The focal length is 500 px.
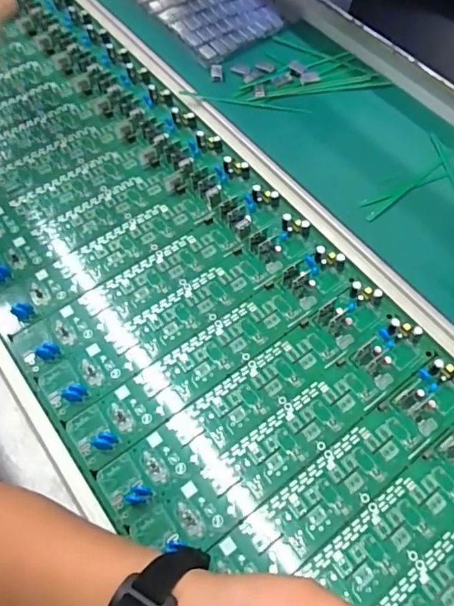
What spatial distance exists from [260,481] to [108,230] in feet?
0.908

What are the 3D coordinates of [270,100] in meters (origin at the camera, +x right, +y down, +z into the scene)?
(0.051, -0.230, 0.561)

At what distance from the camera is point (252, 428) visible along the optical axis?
0.392 meters

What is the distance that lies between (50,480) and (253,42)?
53.8cm

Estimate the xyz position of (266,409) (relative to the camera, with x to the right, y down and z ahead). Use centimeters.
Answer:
(3.3, 8.6, 39.9)

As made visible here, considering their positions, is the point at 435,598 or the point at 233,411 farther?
the point at 233,411

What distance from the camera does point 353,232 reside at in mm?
477

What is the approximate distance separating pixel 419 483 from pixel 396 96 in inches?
16.52

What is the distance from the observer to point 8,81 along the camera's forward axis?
621 millimetres

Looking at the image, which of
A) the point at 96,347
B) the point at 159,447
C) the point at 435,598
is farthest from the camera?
the point at 96,347

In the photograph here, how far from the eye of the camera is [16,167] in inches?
21.52

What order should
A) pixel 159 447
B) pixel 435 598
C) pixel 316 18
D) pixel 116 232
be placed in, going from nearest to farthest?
pixel 435 598, pixel 159 447, pixel 116 232, pixel 316 18

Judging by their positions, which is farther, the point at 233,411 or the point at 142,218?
the point at 142,218

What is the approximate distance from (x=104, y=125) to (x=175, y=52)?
5.42 inches

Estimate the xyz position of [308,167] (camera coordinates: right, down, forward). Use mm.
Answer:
(88, -144, 518)

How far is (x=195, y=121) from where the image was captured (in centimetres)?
55.8

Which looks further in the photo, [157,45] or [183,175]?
[157,45]

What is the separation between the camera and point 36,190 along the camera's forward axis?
0.529 metres

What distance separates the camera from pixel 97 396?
16.31 inches

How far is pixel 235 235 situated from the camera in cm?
48.7

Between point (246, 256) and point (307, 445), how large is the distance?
0.184m

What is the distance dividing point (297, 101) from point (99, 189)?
242 millimetres

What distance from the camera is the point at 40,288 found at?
46.6cm
